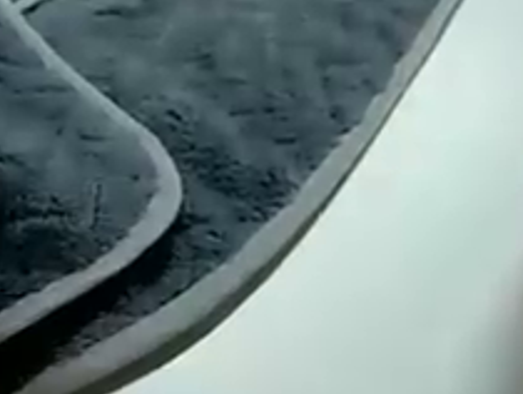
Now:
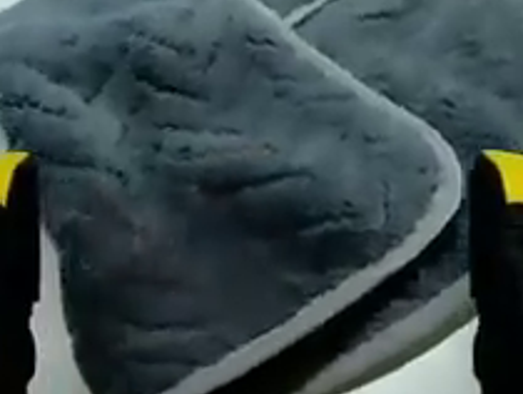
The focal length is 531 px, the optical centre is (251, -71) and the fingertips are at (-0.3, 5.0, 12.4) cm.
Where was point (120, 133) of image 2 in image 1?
out of view
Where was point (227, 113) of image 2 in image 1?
out of view
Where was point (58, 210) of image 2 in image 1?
out of view
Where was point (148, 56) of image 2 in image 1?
out of view
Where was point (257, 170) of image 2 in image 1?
out of view
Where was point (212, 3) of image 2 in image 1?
out of view
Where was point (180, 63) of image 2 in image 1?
out of view
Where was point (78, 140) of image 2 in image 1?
out of view
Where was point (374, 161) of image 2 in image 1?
[86, 160]
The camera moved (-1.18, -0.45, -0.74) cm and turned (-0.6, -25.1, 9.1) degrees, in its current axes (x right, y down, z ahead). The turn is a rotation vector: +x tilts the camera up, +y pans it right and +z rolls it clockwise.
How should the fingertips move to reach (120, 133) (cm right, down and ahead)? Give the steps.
In image 1: out of view, so can't triangulate
Depth by eye: about 16.0 cm
Right of the camera: about -4.3 cm
Down from the camera: about 6.6 cm
From the fingertips = (right, down, depth) - fingertips = (-4.3, 6.6, 16.0) - (-0.3, 5.0, 12.4) = (-4.0, 1.6, 3.6) cm
Between the fingers? no
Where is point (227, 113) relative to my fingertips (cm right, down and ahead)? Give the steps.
In image 1: out of view, so can't triangulate
Depth by eye: about 17.9 cm
Right of the camera: about -0.8 cm
Down from the camera: about 6.5 cm
From the fingertips = (right, down, depth) - fingertips = (-0.8, 6.5, 17.9) - (-0.3, 5.0, 12.4) = (-0.5, 1.5, 5.5) cm
Between the fingers? no
